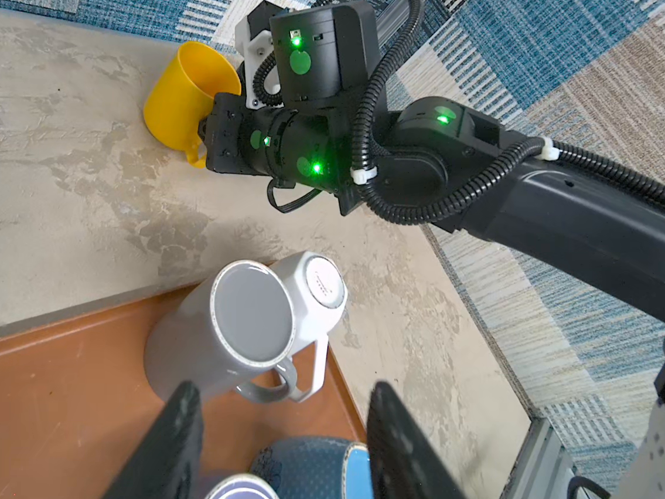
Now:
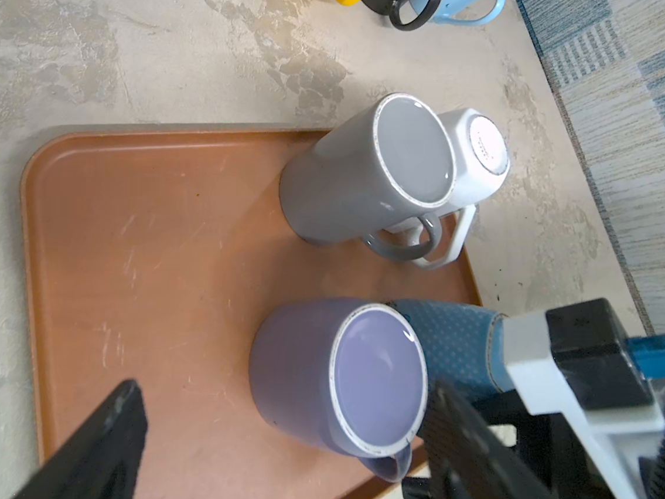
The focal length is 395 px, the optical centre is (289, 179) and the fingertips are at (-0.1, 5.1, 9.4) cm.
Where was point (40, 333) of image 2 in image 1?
out of view
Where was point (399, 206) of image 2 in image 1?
[244, 371]
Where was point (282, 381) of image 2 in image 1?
out of view
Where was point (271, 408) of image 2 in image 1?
out of view
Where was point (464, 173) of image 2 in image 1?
[306, 314]
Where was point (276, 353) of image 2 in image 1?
out of view
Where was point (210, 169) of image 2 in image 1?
[64, 359]
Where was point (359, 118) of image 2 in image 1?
[201, 292]
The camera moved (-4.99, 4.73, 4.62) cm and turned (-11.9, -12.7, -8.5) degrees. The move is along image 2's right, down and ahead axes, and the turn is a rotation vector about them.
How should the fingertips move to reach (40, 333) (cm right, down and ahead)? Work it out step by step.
Match in image 1: out of view, so can't triangulate
Depth by eye ≈ 21.9 cm
Right of the camera ≈ -13.8 cm
Down from the camera ≈ 8.1 cm
From the fingertips = (right, down, depth) - fingertips = (-13.8, 8.1, 21.9) - (-0.1, 5.1, 9.4) = (-13.7, 3.0, 12.5) cm
Is that point where the fingertips would close? no
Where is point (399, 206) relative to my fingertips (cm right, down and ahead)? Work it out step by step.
Match in image 1: (244, 371)
Lens distortion: small
With the camera's turn undone = (244, 371) rotated by (11.9, 12.7, 8.5) degrees = (312, 275)
Parallax in x = 312 - 399 = -87 px
Pixels from centre = 312 - 289 = 23 px
Depth = (focal length · move right - pixels from centre · move ahead) / parallax = (395 · (-4.99) - 23 · 4.62) / (-87) = (-1971.05 - 106.26) / (-87) = -2077.31 / (-87) = 23.9 cm
Right of the camera = (x - centre x) · depth / focal length = (399 - 289) · 23.9 / 395 = 6.7 cm
Down from the camera = (y - centre y) · depth / focal length = (206 - 179) · 23.9 / 395 = 1.6 cm
From the fingertips = (right, down, depth) - fingertips = (6.7, 1.6, 23.9) - (-0.1, 5.1, 9.4) = (6.8, -3.5, 14.5) cm
Is that point where the fingertips would close? no
